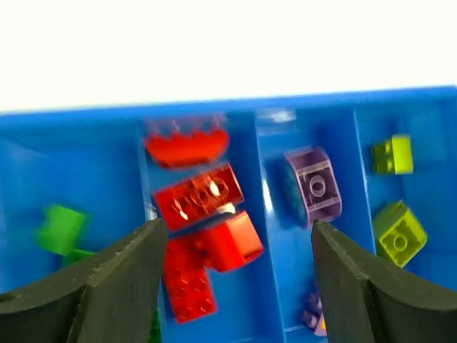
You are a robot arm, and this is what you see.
### In standard image pixel coordinates, would the check x(the red lego near 190,201) < x(the green brick near 399,234) pass?
A. yes
B. no
A. yes

### To separate the red lego near 190,201 from the green brick near 399,234 by inserting the gripper between them, on which side of the green brick near 399,234 does it enter in the image, left or right?
A. right
B. left
B. left

